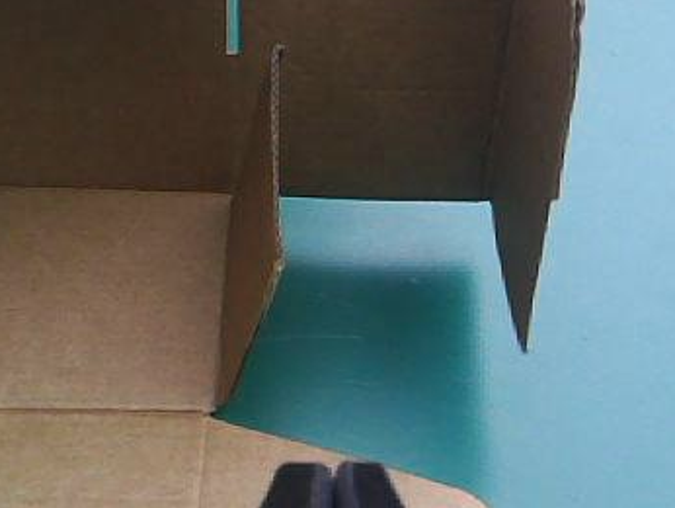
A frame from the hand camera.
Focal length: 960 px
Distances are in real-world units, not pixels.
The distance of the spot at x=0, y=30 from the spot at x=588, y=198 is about 25.5 centimetres.
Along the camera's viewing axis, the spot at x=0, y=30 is 35.5 centimetres out.
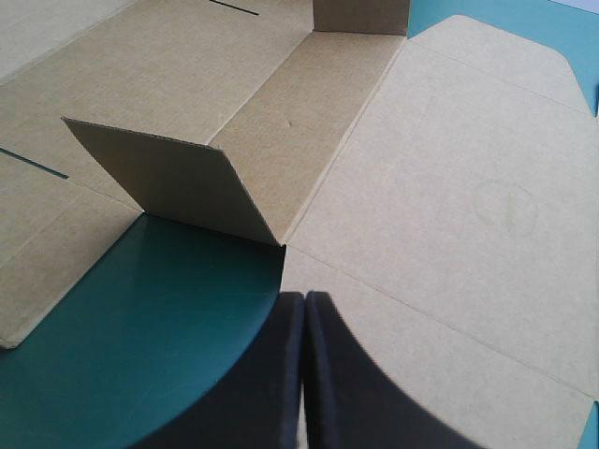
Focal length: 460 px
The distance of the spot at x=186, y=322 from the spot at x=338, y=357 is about 19.7 centimetres.
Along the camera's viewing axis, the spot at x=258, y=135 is 37.3 centimetres out.
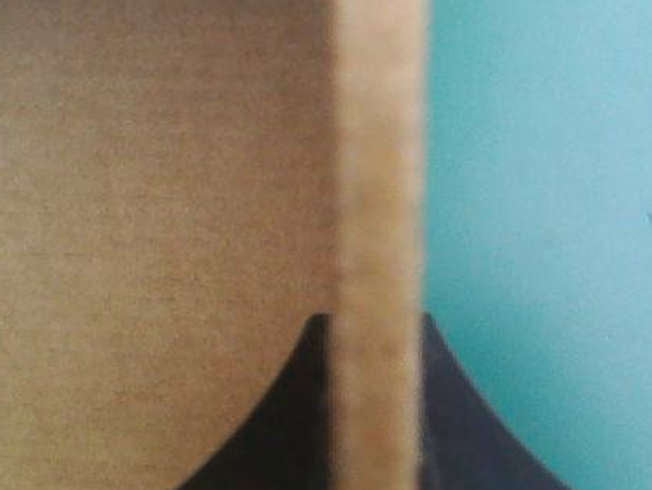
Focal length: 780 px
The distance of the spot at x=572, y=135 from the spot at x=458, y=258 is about 8.5 centimetres.
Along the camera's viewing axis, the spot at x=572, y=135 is 38.9 centimetres out.
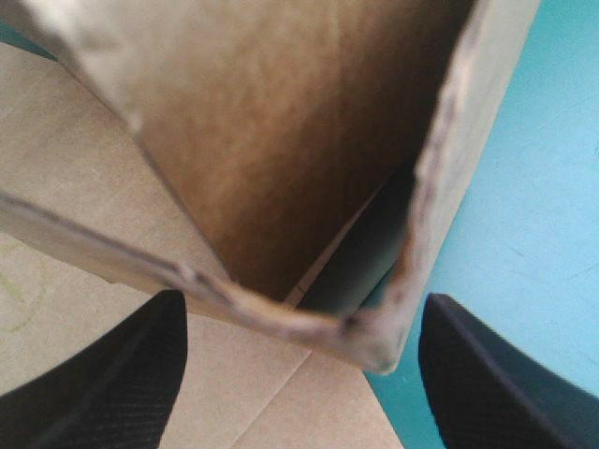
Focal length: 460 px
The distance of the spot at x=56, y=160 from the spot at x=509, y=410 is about 31.2 centimetres.
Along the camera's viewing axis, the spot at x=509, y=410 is 7.6 centimetres out.
